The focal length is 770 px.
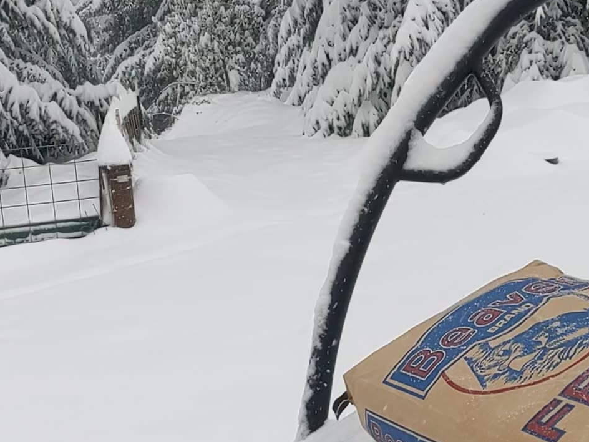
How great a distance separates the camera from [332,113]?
9.80 m

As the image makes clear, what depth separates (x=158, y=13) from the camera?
18573 mm

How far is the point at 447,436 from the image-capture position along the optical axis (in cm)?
84

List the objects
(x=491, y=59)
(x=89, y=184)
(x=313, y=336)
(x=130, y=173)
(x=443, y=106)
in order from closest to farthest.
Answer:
(x=443, y=106) → (x=313, y=336) → (x=130, y=173) → (x=89, y=184) → (x=491, y=59)

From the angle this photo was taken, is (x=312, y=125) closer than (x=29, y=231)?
No

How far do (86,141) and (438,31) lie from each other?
4.13m

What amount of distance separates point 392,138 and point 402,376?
0.29 m

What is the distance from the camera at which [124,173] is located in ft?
18.7

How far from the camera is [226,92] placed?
1883cm

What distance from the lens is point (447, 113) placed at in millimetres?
9140

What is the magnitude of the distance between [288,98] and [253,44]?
6.77 metres

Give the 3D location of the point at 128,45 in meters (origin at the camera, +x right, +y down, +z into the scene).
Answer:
(-4.26, -4.49, 19.84)

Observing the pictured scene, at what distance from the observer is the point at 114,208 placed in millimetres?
5759

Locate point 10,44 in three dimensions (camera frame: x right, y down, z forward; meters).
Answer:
(-3.08, -1.92, 8.41)

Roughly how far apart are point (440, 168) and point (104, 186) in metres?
5.19

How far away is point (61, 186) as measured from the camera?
23.2 ft

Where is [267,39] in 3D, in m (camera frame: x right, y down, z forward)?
(-0.59, -3.98, 16.90)

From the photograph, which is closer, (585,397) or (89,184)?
(585,397)

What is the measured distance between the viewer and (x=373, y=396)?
3.14ft

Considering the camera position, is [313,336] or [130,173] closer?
[313,336]

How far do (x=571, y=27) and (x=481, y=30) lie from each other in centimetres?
965

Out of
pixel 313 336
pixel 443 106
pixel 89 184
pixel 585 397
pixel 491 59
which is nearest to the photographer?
pixel 585 397

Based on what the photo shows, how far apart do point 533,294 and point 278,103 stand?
549 inches
